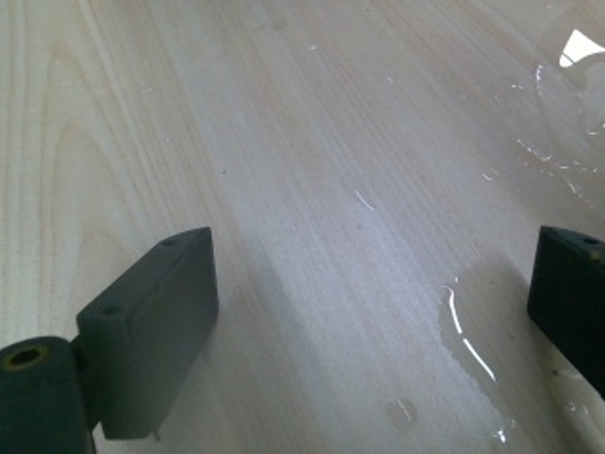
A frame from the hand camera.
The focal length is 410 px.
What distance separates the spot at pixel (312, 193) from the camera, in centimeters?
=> around 12 cm
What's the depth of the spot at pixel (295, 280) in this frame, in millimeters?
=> around 108 mm
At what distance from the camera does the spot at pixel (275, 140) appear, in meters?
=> around 0.13 m
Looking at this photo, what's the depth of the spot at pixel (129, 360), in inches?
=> around 2 in
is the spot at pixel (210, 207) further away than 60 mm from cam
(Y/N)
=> Y
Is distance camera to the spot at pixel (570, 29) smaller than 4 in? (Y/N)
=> N
